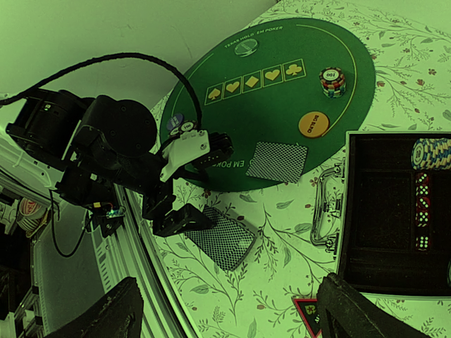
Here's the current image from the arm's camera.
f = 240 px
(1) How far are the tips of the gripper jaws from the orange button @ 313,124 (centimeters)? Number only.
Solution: 31.6
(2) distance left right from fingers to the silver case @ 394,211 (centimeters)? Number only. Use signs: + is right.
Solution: 20.3
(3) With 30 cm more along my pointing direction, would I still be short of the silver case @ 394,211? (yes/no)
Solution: no
